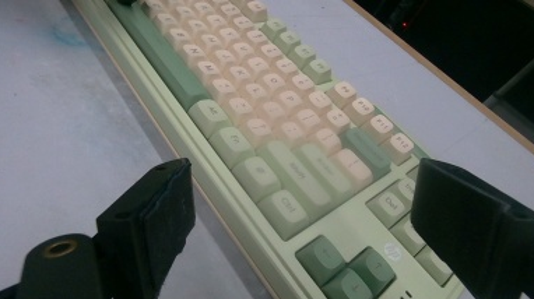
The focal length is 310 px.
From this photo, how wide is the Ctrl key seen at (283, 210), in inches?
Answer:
Looks like 0.7 inches.
